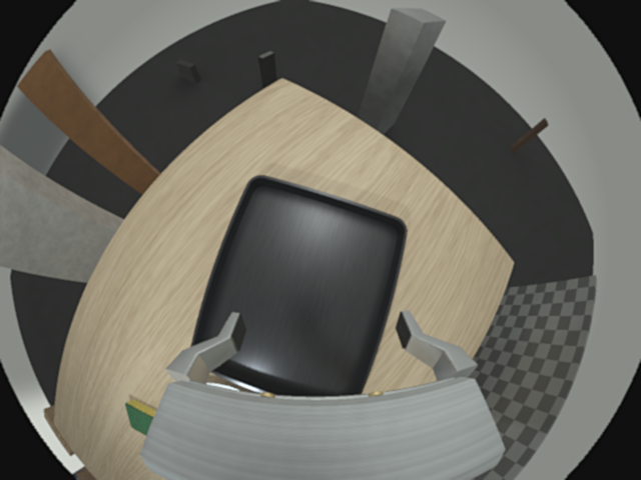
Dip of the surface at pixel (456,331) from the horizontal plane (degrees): 0
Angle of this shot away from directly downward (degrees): 14
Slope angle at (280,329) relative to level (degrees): 0
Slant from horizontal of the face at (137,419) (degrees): 0
